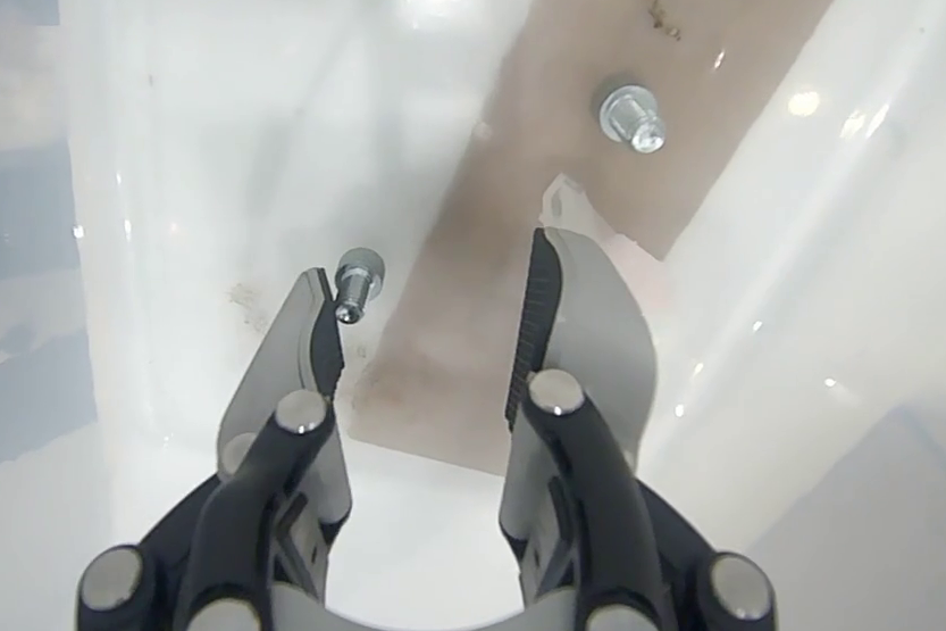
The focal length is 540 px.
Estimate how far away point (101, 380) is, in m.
0.174
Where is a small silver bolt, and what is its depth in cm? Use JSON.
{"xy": [633, 122], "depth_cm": 11.3}
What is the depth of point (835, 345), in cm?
15.9
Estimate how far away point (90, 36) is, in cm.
11.3
